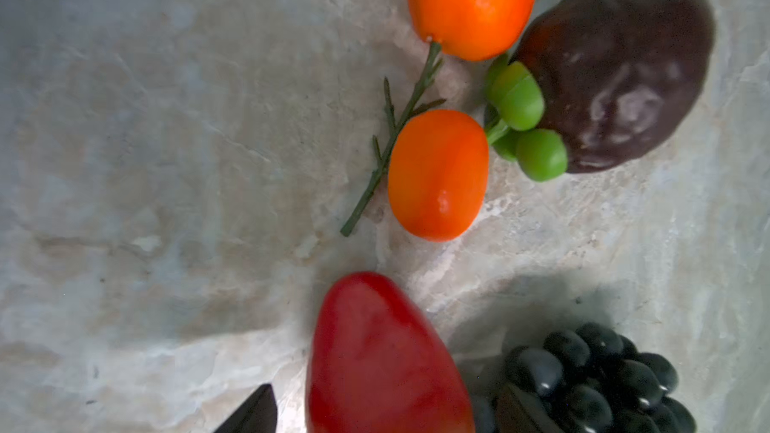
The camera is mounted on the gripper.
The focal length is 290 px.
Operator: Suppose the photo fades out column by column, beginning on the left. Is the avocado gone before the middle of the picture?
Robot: no
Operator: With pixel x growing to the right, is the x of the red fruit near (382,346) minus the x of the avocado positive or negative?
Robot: negative
